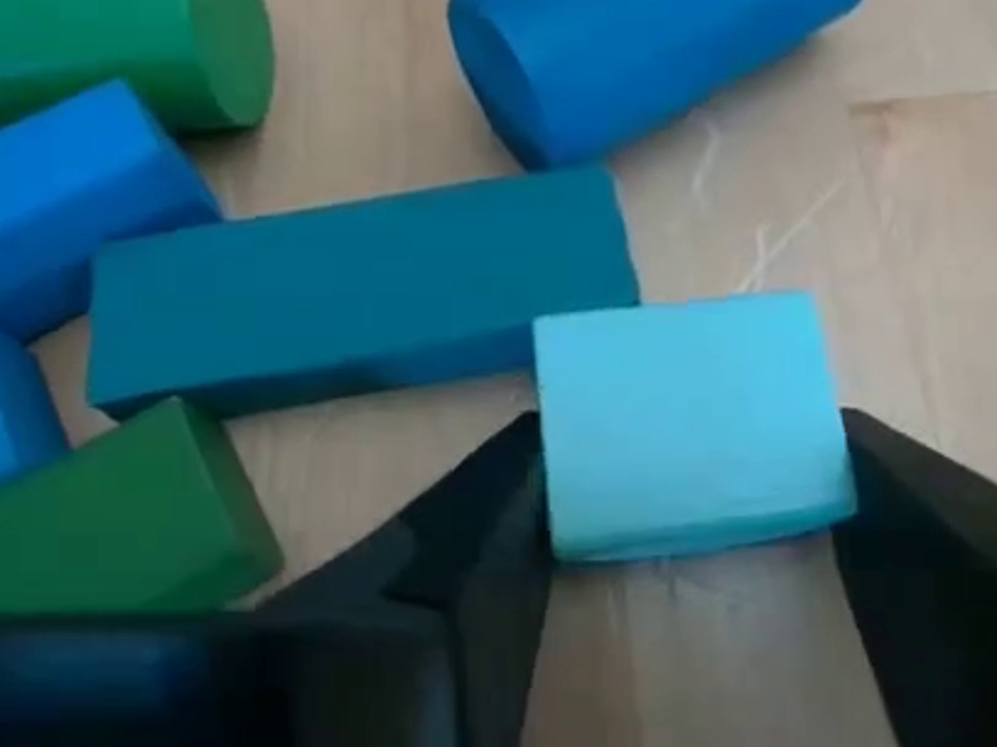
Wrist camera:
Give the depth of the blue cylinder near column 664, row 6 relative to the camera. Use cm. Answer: About 10.8 cm.
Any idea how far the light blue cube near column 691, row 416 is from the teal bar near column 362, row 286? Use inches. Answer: roughly 1.7 in
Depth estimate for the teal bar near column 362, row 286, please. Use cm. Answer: 10.0 cm or so.
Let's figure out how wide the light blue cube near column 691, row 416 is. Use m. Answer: I'd say 0.034 m.
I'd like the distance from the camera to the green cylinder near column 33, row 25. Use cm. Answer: Its depth is about 10.5 cm.
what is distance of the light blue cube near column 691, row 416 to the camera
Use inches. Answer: About 3.6 in.
